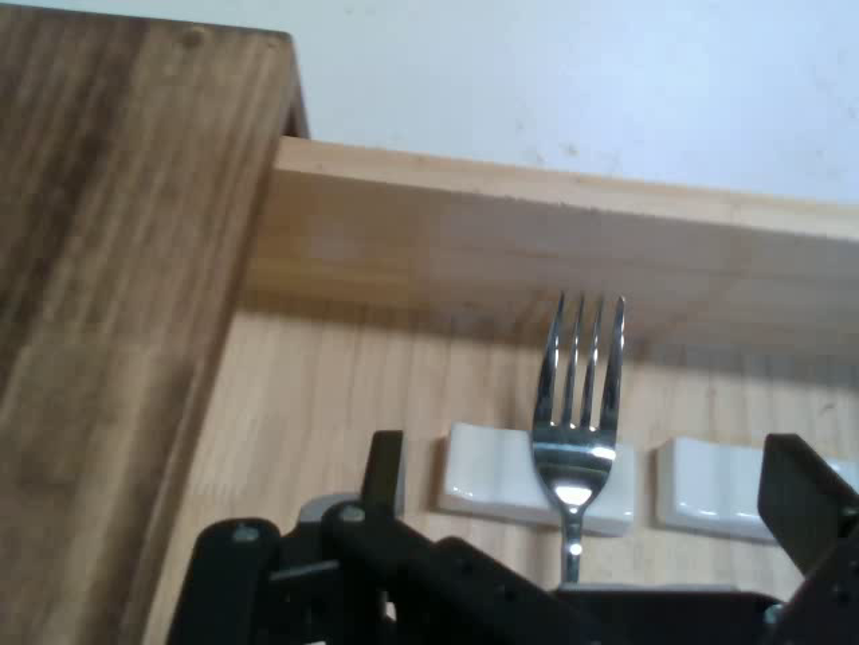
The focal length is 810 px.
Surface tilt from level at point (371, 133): 0 deg
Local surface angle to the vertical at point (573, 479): 83 deg
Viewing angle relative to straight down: 30 deg
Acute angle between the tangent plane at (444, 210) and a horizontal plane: 86 deg
